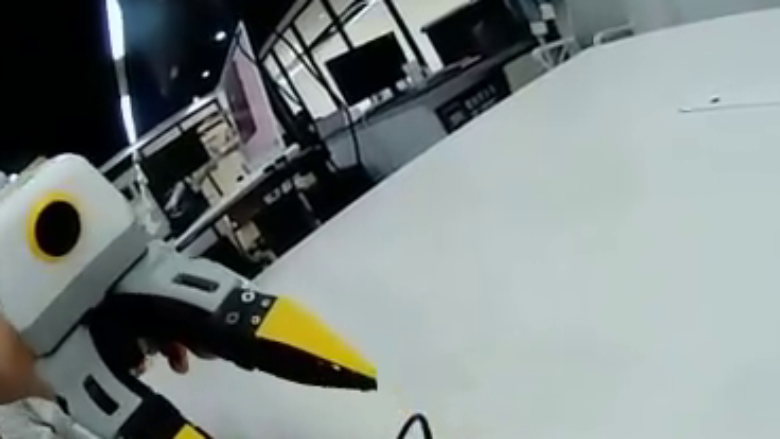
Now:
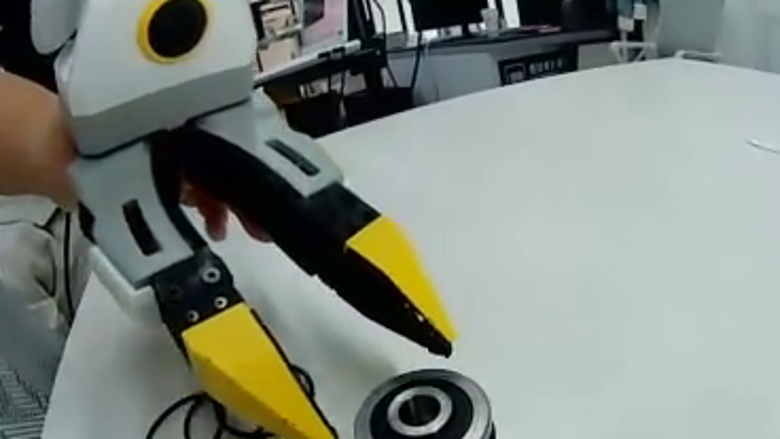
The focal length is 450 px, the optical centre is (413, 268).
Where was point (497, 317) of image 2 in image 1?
[490, 376]
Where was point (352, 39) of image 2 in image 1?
[289, 144]
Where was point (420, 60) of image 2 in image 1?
[359, 136]
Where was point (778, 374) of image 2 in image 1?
[755, 334]
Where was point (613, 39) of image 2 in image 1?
[533, 46]
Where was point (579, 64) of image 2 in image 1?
[510, 84]
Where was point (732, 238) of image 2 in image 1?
[683, 218]
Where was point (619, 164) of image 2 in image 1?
[565, 184]
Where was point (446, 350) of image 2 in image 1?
moved
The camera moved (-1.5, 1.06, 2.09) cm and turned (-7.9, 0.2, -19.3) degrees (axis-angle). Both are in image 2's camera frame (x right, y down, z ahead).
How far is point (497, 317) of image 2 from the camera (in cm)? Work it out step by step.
Match in image 1: (490, 376)
Lens distortion: small
Without the rotation = (490, 376) rotated by (7.9, -0.2, 19.3) degrees = (458, 332)
Disparity in x = 458 − 497 = -39 px
Pixels from centre = 458 − 413 = 45 px
Depth = (focal length × move right − pixels from centre × move ahead) / disparity = (450 × (-1.5) − 45 × 2.09) / (-39) = (-675 − 94.05) / (-39) = -769.05 / (-39) = 19.7 cm
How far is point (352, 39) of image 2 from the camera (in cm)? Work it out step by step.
Match in image 1: (289, 144)
Lens distortion: too large to triangulate
Depth by eye ≈ 65.1 cm
